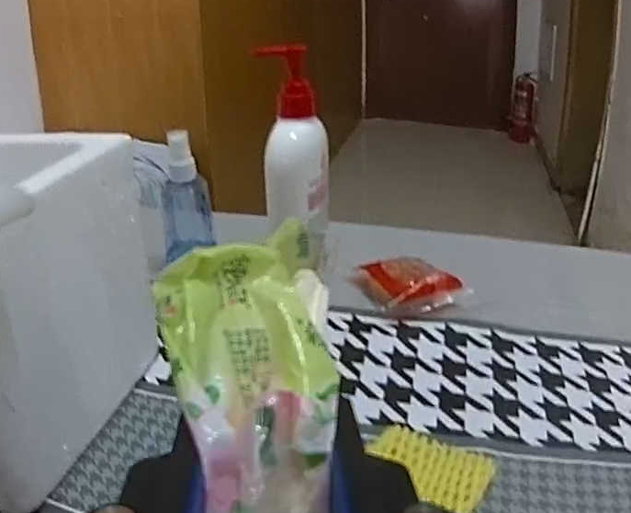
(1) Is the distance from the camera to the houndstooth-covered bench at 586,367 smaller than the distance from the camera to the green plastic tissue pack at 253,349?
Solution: No
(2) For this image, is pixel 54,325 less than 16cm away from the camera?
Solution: No
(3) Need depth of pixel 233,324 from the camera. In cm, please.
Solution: 11.7cm
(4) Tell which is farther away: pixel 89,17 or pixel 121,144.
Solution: Pixel 89,17
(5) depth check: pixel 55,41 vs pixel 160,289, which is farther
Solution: Pixel 55,41
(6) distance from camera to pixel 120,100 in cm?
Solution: 155.4cm
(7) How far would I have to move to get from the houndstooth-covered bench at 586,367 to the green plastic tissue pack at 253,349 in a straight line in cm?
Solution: 34.5cm
